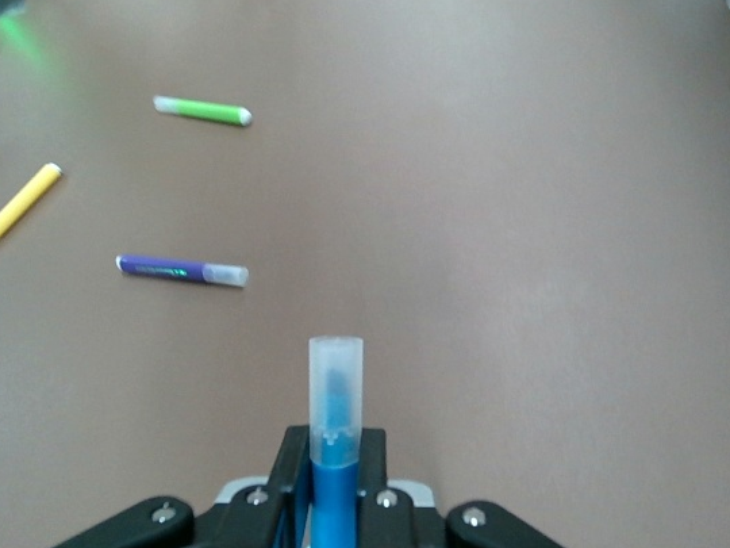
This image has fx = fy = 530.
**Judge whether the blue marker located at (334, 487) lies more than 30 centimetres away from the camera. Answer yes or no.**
No

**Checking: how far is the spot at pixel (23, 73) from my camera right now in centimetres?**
Depth: 73.0 centimetres.

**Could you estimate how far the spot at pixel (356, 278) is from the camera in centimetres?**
I'd say 40.7 centimetres.

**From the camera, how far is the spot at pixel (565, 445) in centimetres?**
It's roughly 30.7 centimetres from the lens.

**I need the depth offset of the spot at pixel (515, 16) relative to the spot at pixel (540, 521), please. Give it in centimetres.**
22.5 centimetres more distance.

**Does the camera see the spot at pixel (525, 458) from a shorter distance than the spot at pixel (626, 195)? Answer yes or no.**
Yes

